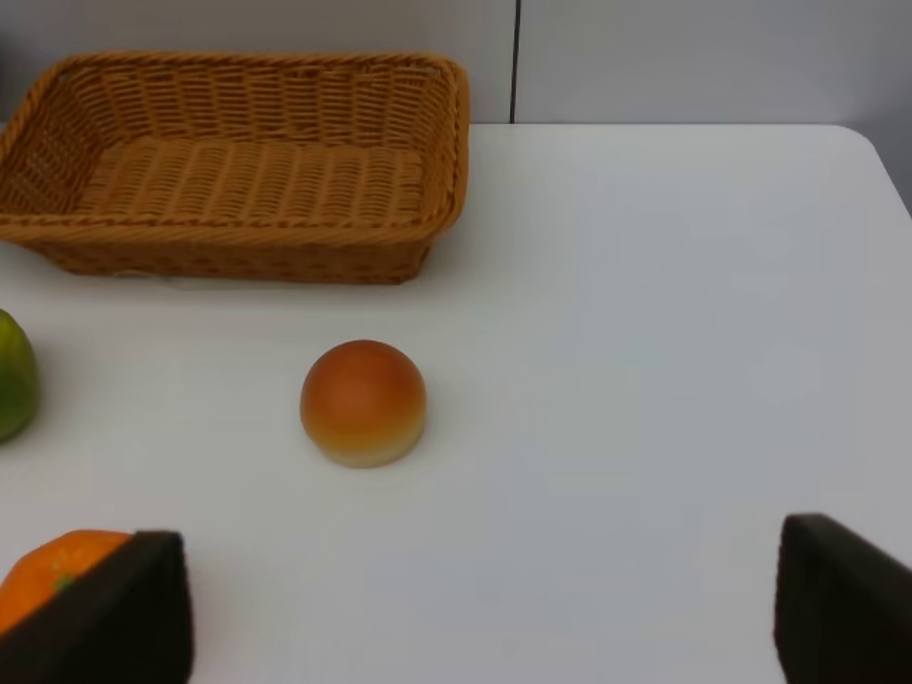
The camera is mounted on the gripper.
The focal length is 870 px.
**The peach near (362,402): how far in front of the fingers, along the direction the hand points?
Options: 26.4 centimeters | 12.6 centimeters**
26.4 centimeters

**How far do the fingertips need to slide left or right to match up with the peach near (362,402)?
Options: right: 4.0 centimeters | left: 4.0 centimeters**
left: 4.0 centimeters

